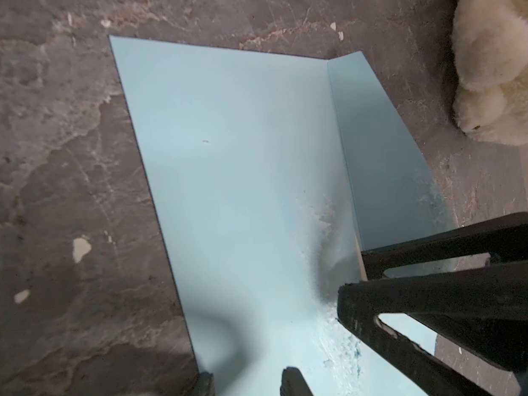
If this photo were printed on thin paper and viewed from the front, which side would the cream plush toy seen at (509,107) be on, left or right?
right
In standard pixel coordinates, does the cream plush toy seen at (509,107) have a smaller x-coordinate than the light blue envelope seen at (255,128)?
no
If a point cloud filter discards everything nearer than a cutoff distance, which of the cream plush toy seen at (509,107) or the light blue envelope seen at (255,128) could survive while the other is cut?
the cream plush toy
